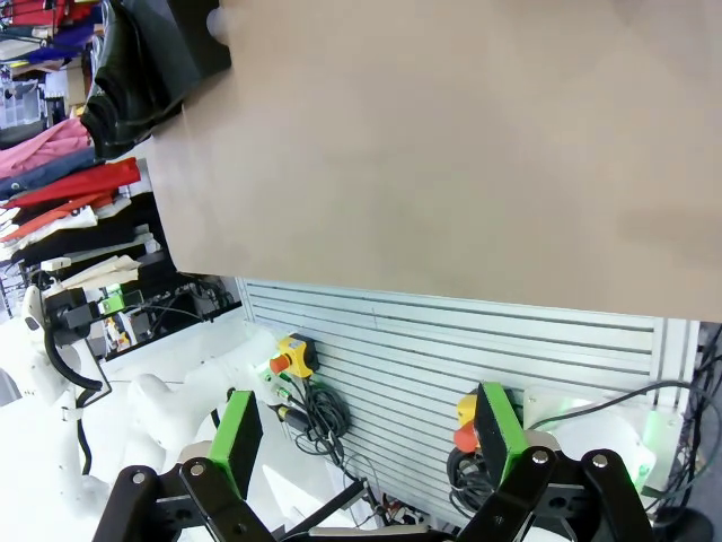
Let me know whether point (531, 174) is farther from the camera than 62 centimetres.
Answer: Nope
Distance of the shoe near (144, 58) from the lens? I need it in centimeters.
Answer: 59.1 centimetres
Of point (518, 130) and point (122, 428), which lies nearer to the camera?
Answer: Point (518, 130)
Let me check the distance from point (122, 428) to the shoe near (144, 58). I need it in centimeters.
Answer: 97.3 centimetres
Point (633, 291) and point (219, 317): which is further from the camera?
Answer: Point (219, 317)
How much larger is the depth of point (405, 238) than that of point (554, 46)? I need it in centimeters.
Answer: 18.4 centimetres
